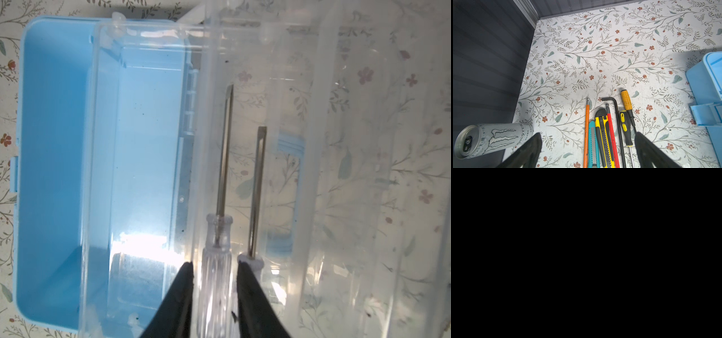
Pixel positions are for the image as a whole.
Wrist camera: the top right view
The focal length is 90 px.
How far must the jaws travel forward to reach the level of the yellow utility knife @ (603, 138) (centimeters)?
Close to 10.8 cm.
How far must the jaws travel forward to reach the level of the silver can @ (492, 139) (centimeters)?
Close to 6.8 cm.
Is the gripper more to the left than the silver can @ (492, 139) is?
No
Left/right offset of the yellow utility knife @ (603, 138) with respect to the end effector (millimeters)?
Looks like 45 mm to the right.
